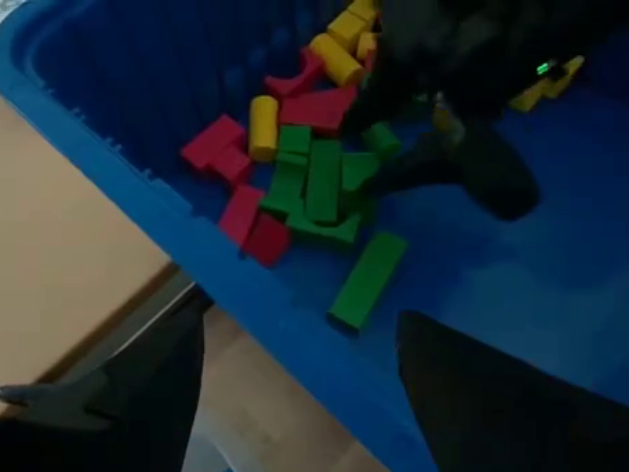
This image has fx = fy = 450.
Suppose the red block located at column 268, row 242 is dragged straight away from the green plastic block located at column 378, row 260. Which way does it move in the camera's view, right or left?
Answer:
left
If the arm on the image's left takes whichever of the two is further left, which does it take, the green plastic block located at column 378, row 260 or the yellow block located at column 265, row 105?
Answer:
the yellow block
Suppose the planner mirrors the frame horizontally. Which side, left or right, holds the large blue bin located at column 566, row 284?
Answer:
left
